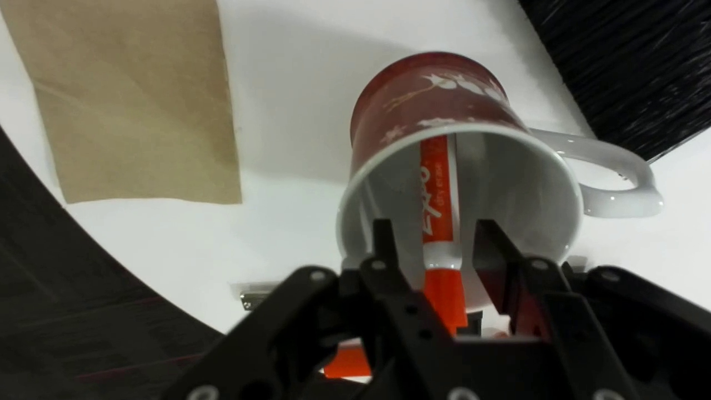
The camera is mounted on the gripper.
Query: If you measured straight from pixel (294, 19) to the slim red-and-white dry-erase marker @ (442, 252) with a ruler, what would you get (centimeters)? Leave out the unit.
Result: 13.3
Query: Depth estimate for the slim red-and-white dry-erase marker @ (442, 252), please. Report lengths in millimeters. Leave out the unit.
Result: 175
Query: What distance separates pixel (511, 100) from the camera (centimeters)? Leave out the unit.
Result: 22.2
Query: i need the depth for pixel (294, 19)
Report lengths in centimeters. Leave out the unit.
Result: 20.2
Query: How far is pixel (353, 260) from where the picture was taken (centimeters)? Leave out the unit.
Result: 17.5
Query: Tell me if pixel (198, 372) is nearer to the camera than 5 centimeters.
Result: No.
